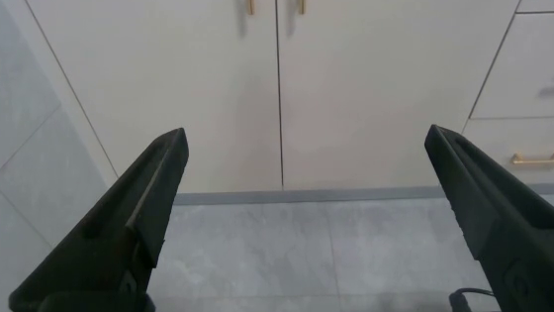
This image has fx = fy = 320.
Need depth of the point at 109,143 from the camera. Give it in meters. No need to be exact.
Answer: 0.72 meters
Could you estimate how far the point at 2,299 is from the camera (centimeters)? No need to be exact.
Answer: 50 centimeters
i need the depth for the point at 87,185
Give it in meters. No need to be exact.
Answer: 0.73 meters
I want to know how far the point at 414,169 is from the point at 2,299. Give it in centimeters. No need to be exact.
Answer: 86 centimeters
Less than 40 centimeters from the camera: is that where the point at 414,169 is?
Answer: no
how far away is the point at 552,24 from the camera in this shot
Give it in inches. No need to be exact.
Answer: 23 inches
